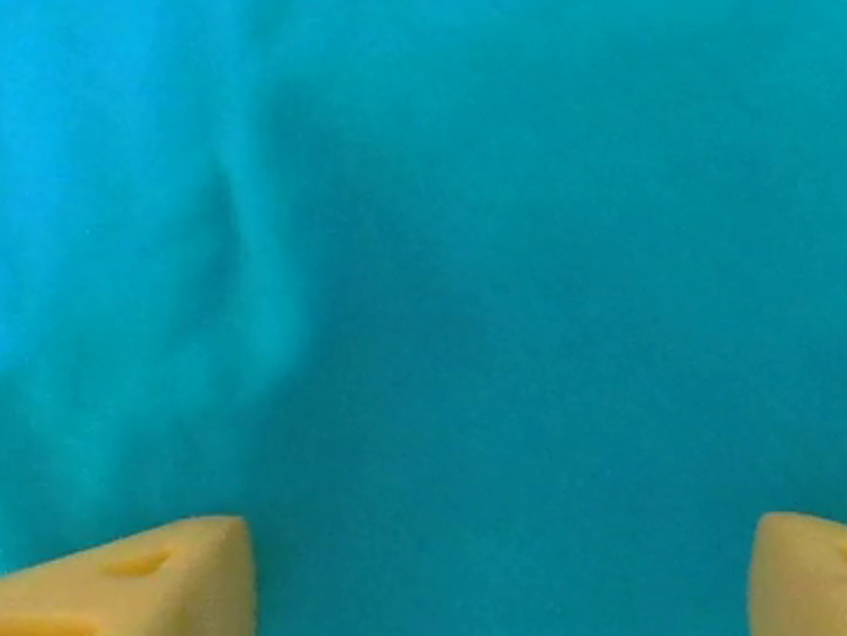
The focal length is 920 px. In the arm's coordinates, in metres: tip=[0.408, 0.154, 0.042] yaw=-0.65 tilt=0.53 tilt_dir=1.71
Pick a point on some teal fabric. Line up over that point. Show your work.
Teal fabric: at (500, 127)
Where the gripper would land: (563, 489)
Offset right in the image ≈ -0.007 m
Offset up in the image ≈ 0.044 m
Image right, in the arm's axes = (cos(yaw), sin(yaw)) = (cos(-0.65), sin(-0.65)) = (0.796, -0.605)
Image up, in the arm's axes = (-sin(yaw), cos(yaw)) = (0.605, 0.796)
Move = offset right × image right + offset up × image up = -0.007 × (0.796, -0.605) + 0.044 × (0.605, 0.796) = (0.021, 0.039) m
Goal = tip + move = (0.408, 0.154) + (0.021, 0.039) = (0.429, 0.193) m
Distance to move = √(0.021² + 0.039²) = 0.044 m
Lined up before the move (within 0.02 m)? 0.044 ≥ 0.02, so no
